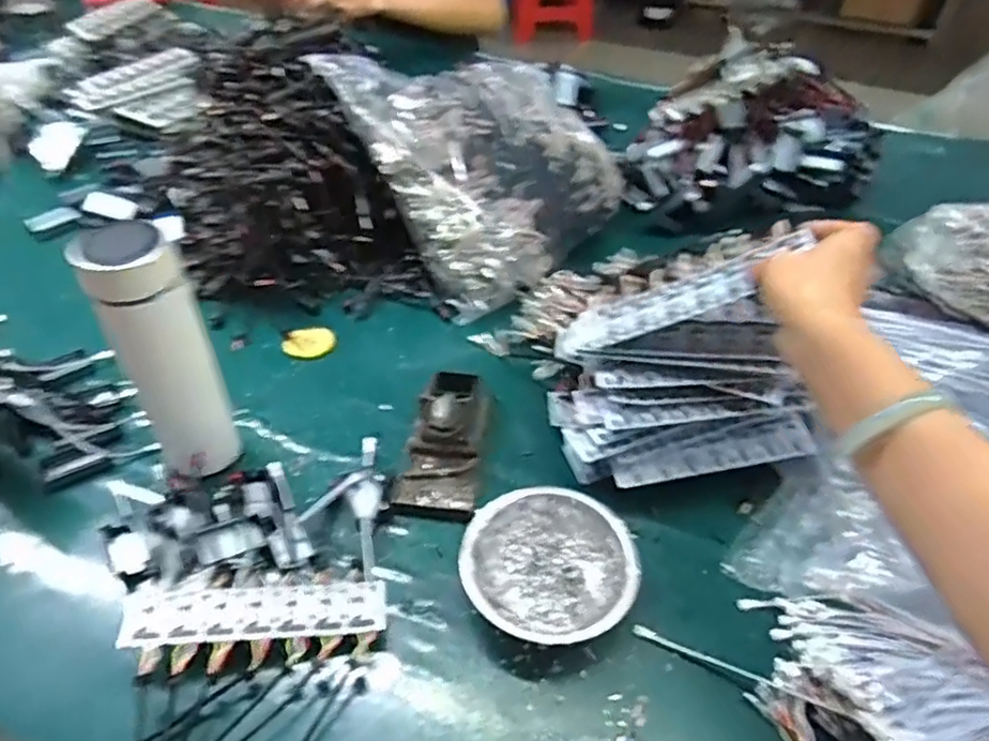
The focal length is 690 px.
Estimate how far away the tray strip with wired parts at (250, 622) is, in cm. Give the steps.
Edge pixels: (119, 630), (386, 624)
True size ≈ 19.3 cm
Size in pixels = √((386 − 119)² + (630 − 624)²) = 267 px
Distance = focal length × true size ÷ size in pixels = 690 × 19.3 ÷ 267 = 49.9 cm
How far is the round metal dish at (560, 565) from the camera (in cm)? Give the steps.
Edge pixels: (458, 565), (641, 565)
True size ≈ 14.2 cm
Size in pixels = 641 − 458 = 183 px
Distance = focal length × true size ÷ size in pixels = 690 × 14.2 ÷ 183 = 53.5 cm
